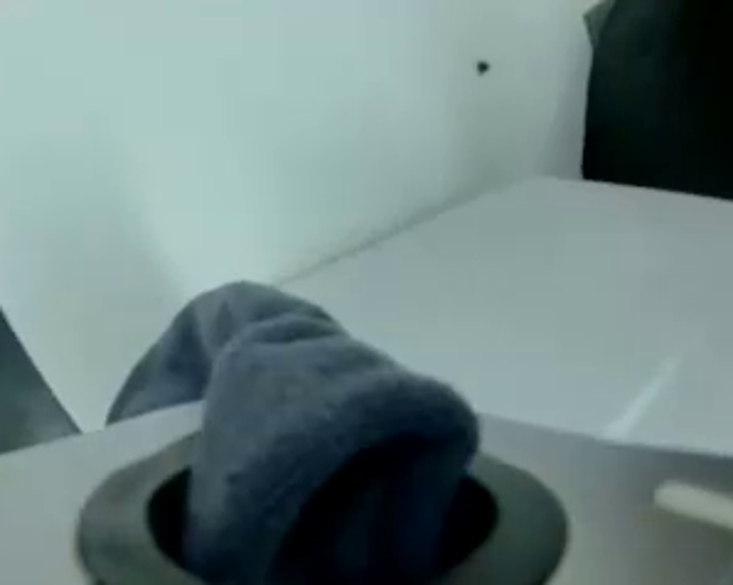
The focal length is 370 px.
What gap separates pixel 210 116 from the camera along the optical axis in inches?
7.82

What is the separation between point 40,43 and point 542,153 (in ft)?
1.382

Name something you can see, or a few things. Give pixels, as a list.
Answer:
- blue-grey cloth [303, 431]

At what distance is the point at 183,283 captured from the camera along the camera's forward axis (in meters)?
0.228

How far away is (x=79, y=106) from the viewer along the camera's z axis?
0.160 m

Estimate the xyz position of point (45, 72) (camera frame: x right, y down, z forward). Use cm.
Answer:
(-18.7, -12.4, 14.1)

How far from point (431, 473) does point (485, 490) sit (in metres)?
0.014

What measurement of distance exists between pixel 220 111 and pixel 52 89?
10.7 centimetres

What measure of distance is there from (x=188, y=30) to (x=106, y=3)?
0.180 feet

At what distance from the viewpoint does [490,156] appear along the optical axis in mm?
308

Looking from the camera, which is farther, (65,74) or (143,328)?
(143,328)

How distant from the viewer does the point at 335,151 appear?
0.802 feet

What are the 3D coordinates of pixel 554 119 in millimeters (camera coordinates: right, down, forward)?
(195, -163, 337)

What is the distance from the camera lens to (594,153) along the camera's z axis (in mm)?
367

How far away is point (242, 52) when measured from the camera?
192 mm

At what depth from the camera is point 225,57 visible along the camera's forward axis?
189 mm

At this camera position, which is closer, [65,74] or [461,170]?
[65,74]
